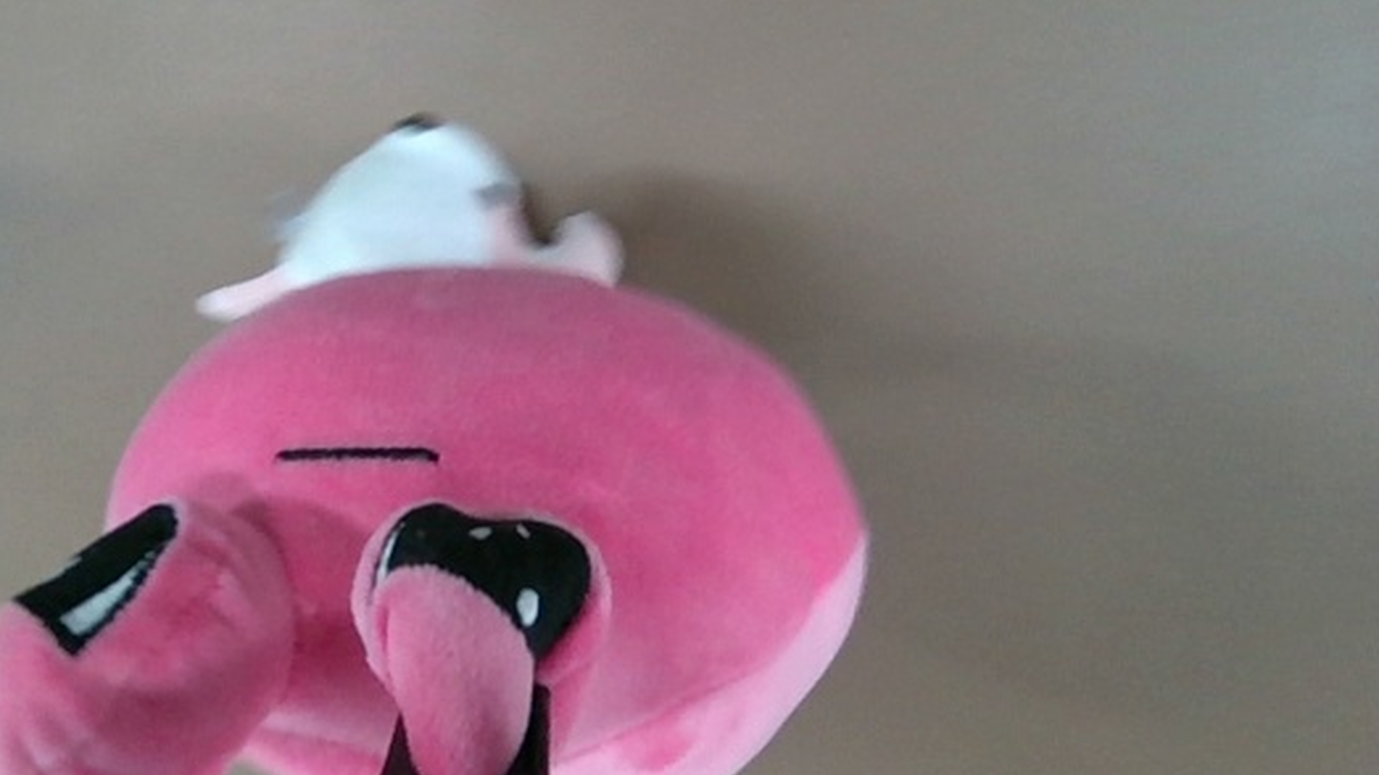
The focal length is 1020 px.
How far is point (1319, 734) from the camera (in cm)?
45.7
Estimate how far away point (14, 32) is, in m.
0.665
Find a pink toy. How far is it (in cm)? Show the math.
Pixel: (676, 536)
Endpoints: (83, 552), (847, 623)
Span in the image = sqrt((847 - 83)^2 + (623 - 552)^2) = 767 px
True span ≈ 14.9 cm
Depth = focal length * true span / span in the image = 1020 * 14.9 / 767 = 19.8 cm
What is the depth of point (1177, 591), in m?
0.467
